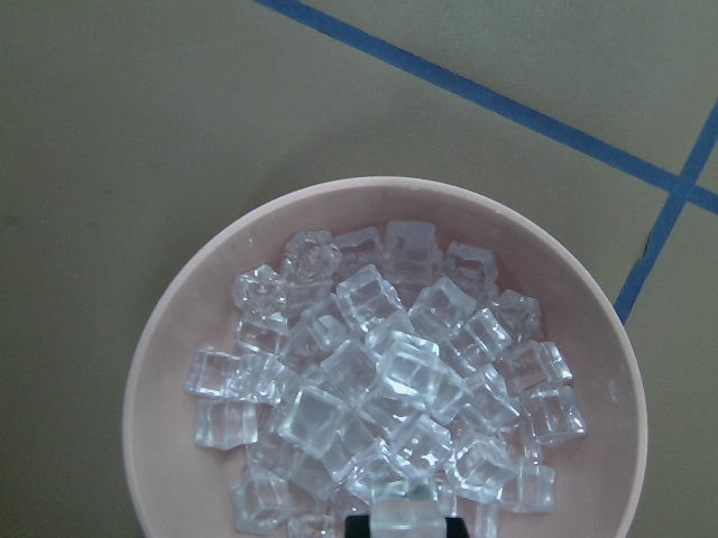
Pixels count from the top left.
[INFO] the ice near (442,307) width, estimated (centimeters): 2.8
[INFO] Euclidean the pink bowl near (181,481)–the ice near (442,307) (centimeters): 14.0
